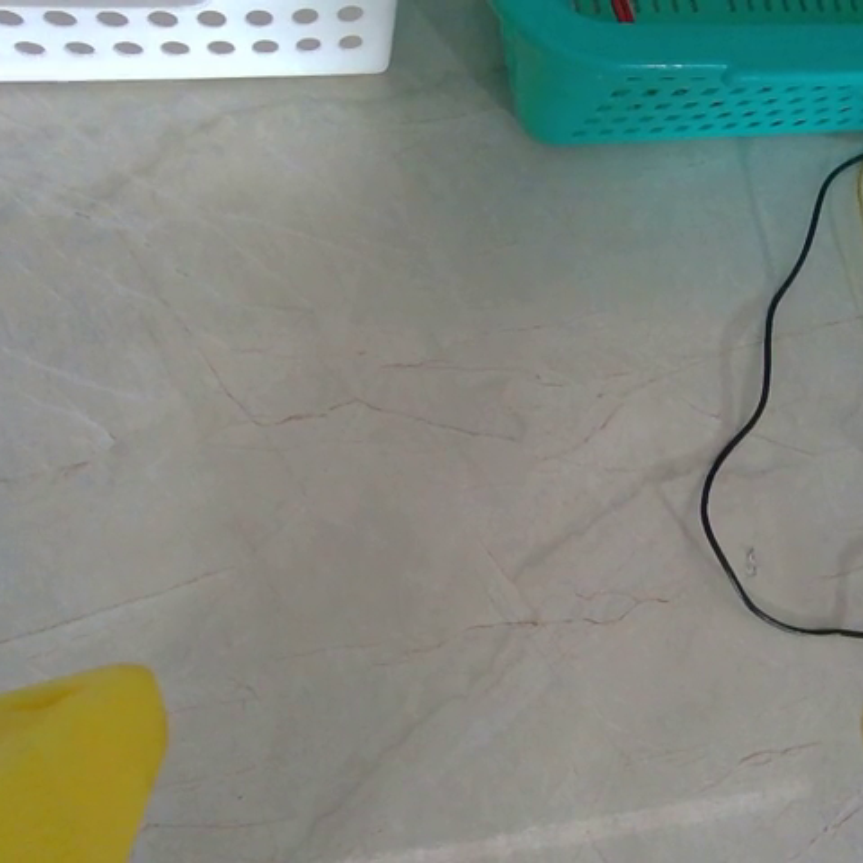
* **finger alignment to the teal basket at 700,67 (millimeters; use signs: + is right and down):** [49, -78]
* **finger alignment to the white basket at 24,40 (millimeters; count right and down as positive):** [-153, -87]
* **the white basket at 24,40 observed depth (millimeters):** 221
